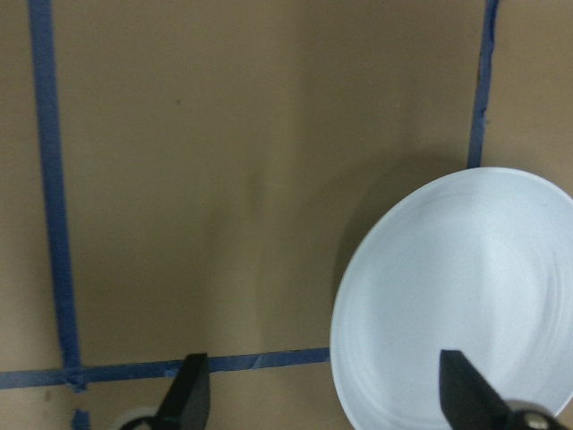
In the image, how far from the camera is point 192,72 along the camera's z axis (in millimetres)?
217

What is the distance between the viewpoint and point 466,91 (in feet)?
0.839

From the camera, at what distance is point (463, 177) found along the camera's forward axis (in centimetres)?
23.9

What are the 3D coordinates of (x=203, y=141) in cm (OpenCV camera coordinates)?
(-4.6, -4.1, 22.6)

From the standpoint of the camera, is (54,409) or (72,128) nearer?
(72,128)

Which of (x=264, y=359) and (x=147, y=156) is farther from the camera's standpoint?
(x=264, y=359)

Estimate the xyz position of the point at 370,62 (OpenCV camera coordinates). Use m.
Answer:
(0.047, -0.088, 0.238)

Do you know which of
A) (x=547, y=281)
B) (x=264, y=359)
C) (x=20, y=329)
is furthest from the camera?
(x=547, y=281)

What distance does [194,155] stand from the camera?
0.226m

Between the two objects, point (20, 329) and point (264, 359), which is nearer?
point (20, 329)

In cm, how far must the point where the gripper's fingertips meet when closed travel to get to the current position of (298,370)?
11.4

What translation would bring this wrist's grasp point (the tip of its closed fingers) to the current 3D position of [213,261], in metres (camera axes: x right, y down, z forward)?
(-0.056, -0.032, 0.079)

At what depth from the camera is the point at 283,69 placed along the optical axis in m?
0.228

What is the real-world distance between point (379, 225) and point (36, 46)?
0.196 meters

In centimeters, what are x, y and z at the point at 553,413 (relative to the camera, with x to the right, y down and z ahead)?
(18.5, 13.7, 28.8)

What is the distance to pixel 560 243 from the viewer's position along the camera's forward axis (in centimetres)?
27.8

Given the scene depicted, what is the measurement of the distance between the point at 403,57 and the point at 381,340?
17.7 cm

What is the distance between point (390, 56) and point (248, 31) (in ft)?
0.272

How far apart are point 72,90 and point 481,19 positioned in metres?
0.233

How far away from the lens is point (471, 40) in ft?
0.819

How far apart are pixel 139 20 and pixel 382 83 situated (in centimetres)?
13.6

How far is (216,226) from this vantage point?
0.236m

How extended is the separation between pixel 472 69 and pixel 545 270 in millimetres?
148

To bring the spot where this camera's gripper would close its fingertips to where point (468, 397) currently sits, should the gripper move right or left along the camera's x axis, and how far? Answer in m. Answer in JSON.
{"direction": "right", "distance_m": 0.041}

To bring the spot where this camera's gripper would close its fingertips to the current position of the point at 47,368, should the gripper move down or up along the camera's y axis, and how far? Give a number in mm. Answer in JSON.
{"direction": "down", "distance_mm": 27}

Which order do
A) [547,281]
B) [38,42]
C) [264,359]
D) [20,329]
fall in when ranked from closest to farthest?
[38,42], [20,329], [264,359], [547,281]

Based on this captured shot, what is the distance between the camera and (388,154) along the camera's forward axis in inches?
9.91
